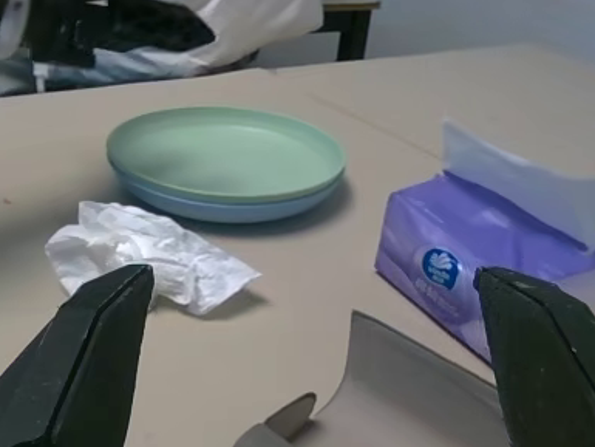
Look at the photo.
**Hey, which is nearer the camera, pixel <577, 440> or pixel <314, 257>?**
Pixel <577, 440>.

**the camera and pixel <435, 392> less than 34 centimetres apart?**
Yep.

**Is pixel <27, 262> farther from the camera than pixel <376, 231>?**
Nope.

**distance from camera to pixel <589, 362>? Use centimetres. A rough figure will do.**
9 centimetres.

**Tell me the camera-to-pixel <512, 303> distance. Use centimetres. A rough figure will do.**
11 centimetres.

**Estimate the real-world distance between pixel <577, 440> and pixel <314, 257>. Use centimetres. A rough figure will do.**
33 centimetres.

